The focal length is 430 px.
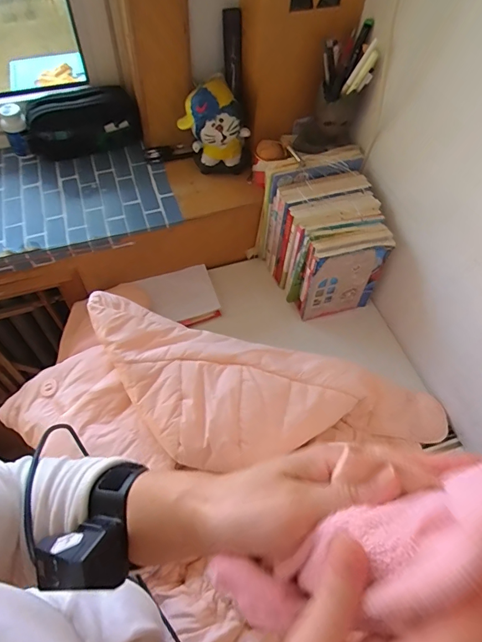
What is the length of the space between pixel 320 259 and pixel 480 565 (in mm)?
610

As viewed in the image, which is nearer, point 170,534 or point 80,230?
point 170,534

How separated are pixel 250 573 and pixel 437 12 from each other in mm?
696

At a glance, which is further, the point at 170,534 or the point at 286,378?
the point at 286,378

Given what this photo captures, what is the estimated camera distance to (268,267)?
0.976 meters

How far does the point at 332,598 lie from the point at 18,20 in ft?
6.562

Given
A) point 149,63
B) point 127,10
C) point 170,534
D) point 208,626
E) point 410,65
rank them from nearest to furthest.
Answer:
point 170,534
point 208,626
point 410,65
point 127,10
point 149,63

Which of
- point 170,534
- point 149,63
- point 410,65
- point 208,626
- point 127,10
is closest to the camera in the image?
point 170,534

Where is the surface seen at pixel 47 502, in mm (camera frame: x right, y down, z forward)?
(-147, 137, 329)

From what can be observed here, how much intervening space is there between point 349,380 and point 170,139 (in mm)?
650

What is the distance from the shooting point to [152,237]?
0.842 meters

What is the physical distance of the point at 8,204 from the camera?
2.629 ft

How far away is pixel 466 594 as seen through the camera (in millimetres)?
189

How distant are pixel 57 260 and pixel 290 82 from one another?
0.563 metres

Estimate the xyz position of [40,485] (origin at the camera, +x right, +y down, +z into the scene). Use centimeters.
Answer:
(-16.1, 13.1, 34.7)

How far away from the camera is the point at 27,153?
0.849 metres

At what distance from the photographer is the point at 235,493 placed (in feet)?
0.869

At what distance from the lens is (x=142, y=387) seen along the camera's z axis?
0.628 meters

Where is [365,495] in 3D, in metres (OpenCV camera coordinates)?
(0.068, 0.095, 0.244)

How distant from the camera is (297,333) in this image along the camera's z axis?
934mm

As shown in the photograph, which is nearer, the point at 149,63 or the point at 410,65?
the point at 410,65

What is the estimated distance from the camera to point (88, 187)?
2.780ft

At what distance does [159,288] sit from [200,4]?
55.7 centimetres
